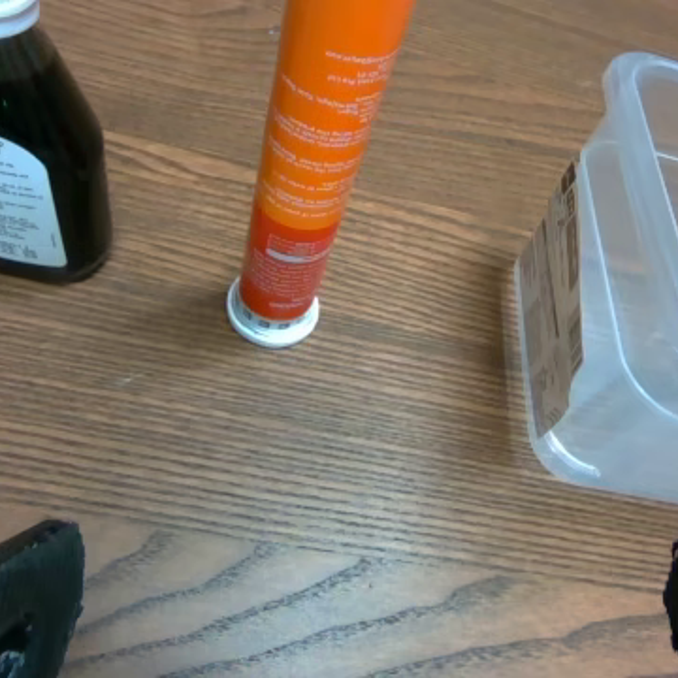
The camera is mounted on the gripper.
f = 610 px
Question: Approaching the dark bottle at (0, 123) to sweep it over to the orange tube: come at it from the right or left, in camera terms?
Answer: Left.

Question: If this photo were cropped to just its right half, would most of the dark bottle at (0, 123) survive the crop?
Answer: No.

